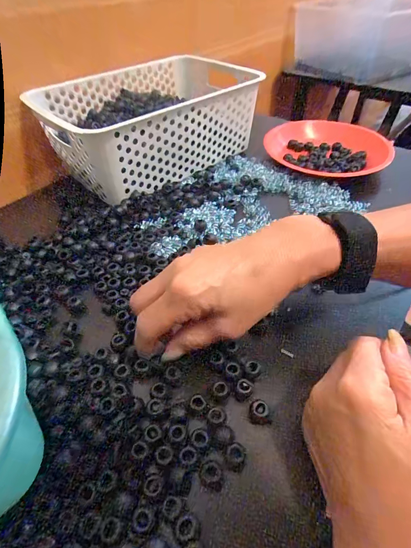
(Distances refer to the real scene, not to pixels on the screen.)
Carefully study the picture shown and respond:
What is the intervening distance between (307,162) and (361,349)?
0.355 meters

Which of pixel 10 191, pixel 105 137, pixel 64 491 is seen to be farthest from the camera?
pixel 10 191

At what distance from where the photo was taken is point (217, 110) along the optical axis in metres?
0.427

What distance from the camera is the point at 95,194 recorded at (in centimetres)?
43.5

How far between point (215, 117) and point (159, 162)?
0.104 meters

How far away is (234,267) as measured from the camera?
8.01 inches

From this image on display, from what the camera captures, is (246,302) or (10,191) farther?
(10,191)

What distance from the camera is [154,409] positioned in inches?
8.93

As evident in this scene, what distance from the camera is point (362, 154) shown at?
0.482m

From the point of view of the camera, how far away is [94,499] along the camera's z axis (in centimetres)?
19.0

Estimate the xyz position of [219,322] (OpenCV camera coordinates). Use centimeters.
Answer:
(1.0, 3.3, 20.7)

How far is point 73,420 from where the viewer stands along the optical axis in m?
0.218

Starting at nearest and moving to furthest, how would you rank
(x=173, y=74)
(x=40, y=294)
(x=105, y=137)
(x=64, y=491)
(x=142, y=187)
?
(x=64, y=491) < (x=40, y=294) < (x=105, y=137) < (x=142, y=187) < (x=173, y=74)

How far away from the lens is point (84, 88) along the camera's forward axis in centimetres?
49.7

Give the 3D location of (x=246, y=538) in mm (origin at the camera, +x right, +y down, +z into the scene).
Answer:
(25, 162, 185)

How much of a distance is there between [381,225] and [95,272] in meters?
0.272

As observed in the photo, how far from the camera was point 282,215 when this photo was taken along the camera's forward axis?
396 mm

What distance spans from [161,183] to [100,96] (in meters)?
0.219

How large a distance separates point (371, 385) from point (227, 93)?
40.2 centimetres

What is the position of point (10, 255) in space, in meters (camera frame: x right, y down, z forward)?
(-0.227, -0.022, 0.353)

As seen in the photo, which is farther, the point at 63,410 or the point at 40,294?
the point at 40,294

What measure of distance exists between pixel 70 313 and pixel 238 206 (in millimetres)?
250

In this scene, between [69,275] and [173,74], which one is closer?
[69,275]
